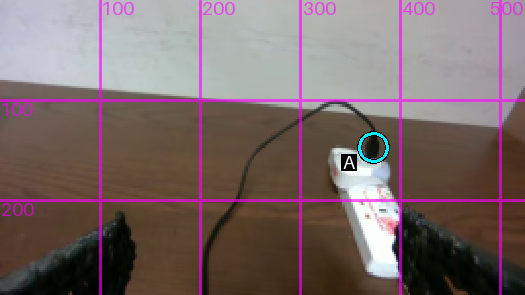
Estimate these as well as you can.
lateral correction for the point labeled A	right
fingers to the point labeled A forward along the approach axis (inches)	9.4
